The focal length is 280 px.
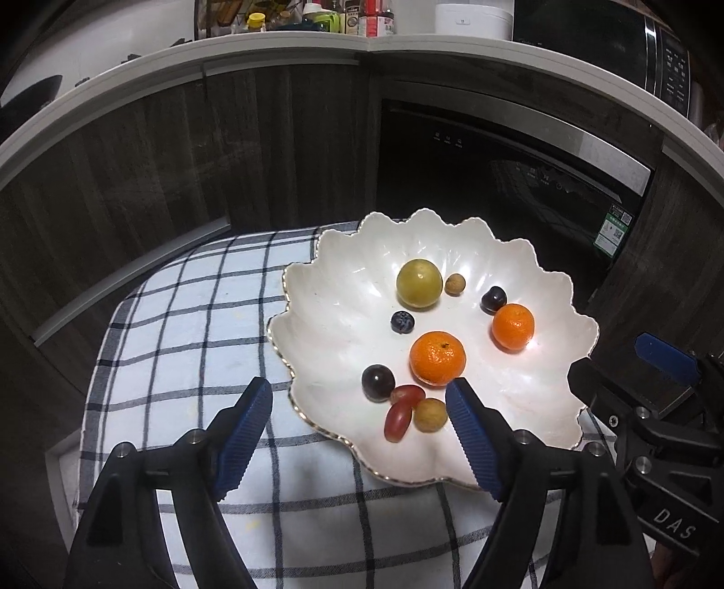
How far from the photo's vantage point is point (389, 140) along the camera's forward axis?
0.603 meters

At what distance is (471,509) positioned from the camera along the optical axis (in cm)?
15.6

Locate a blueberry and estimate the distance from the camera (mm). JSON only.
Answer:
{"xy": [402, 322], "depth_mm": 260}

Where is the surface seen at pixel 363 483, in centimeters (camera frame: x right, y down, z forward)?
(0.4, 12.9, 17.6)

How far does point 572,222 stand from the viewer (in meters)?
0.362

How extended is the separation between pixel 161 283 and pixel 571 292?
49.9 centimetres

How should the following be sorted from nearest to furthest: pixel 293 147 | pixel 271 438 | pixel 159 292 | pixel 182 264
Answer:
1. pixel 271 438
2. pixel 159 292
3. pixel 182 264
4. pixel 293 147

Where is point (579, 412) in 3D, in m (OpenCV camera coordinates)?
(0.165, 0.077, 0.146)

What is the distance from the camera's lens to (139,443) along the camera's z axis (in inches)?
6.74

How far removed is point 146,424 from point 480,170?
0.649m

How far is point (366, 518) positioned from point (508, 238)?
1.781 feet

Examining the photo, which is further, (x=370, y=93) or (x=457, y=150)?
(x=370, y=93)

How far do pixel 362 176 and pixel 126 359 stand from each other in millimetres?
711

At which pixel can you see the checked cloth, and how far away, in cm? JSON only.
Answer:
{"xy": [181, 326], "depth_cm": 26.6}

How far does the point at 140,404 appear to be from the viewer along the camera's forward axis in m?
0.198

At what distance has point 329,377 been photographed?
214mm

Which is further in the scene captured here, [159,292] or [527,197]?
[527,197]

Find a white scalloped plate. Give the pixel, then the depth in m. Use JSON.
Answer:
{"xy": [344, 281], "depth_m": 0.283}

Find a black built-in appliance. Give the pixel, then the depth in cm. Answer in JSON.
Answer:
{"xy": [498, 172], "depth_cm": 43.8}

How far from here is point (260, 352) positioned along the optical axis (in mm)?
255

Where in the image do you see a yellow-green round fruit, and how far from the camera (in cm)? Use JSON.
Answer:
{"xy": [420, 283], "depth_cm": 26.5}

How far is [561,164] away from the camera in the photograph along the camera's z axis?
32.7cm
